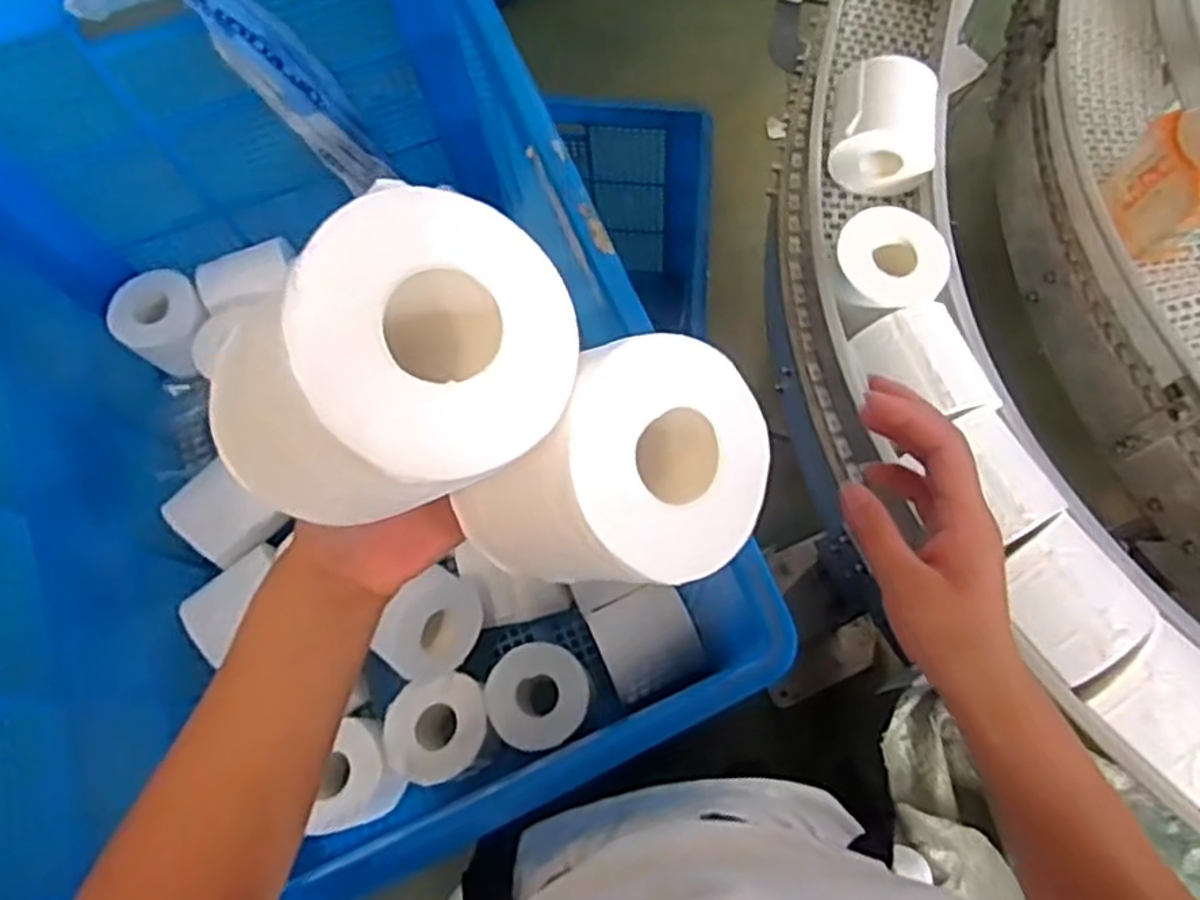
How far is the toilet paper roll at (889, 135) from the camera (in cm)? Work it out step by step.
Opposite edges: (882, 55), (882, 198)
Actual size ≈ 15.4 cm
Size in the image = 198 - 55 = 143 px
Focal length ≈ 830 px
Distance from the camera = focal length · actual size / size in the image = 830 · 15.4 / 143 = 89.4 cm
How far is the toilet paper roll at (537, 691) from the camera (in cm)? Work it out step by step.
Opposite edges: (537, 642), (537, 754)
Actual size ≈ 12.2 cm
Size in the image = 754 - 642 = 112 px
Distance from the camera = focal length · actual size / size in the image = 830 · 12.2 / 112 = 90.4 cm
